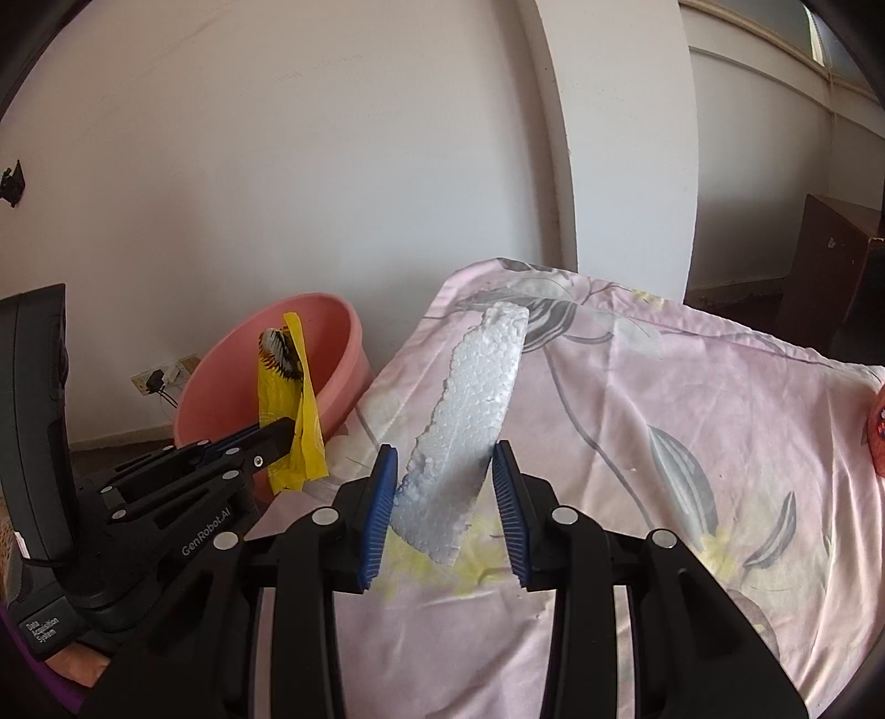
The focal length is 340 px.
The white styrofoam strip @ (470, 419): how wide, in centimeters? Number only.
2.5
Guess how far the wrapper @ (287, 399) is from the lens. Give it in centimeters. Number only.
17.2
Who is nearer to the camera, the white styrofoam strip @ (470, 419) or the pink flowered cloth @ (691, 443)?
white styrofoam strip
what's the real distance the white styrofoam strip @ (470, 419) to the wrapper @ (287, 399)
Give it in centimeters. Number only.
10.8
